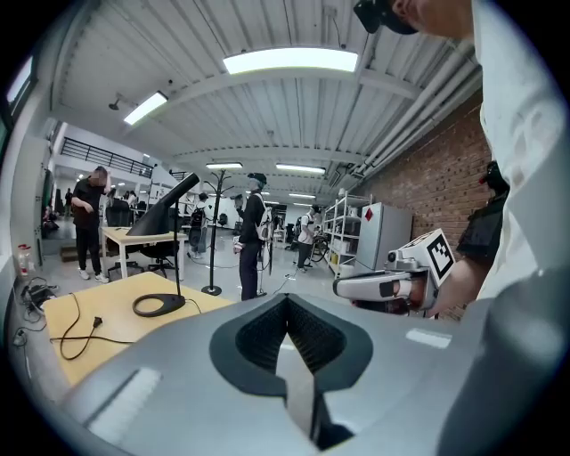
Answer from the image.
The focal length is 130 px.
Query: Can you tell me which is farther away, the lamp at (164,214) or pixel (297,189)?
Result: pixel (297,189)
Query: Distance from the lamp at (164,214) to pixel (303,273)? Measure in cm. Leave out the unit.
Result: 318
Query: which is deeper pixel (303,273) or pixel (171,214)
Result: pixel (303,273)
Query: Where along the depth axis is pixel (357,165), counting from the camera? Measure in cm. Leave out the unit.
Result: 288
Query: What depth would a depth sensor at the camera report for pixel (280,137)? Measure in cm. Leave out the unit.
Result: 259
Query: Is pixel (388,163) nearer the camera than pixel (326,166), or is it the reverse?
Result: pixel (388,163)
